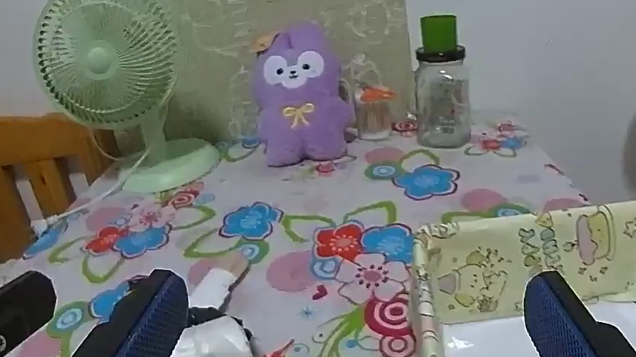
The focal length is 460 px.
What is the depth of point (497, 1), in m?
0.725
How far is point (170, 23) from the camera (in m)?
0.538
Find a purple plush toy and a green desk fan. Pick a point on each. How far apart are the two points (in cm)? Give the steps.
Purple plush toy: at (306, 116), depth ≈ 64.9 cm
Green desk fan: at (108, 59), depth ≈ 51.1 cm
Difference in the image plane ≈ 25.2 cm
Depth difference = 64.9 - 51.1 = 13.8 cm
Straight-line distance = sqrt(difference in the image plane^2 + depth difference^2) = sqrt(25.2^2 + 13.8^2) = 28.7 cm
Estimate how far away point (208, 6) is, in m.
0.717
